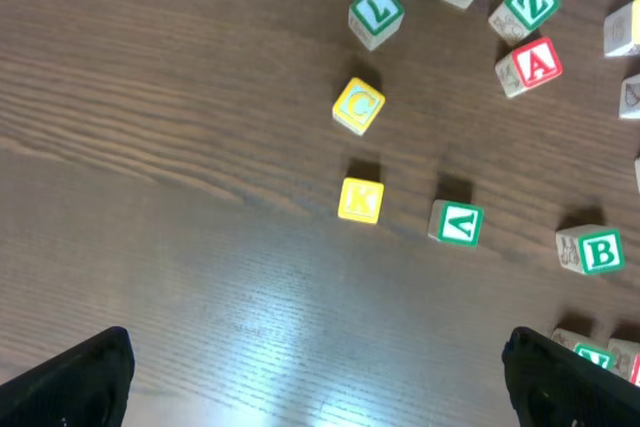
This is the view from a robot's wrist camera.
what correction lines the end effector up with the yellow-faced cube at (x=360, y=102)? horizontal and vertical
Report lengths in inches. Count right and down as positive.
(+1.4, -0.8)
Is the yellow-faced cube at (x=360, y=102) still farther away than 4 in along the line the tool tip is pointing?
yes
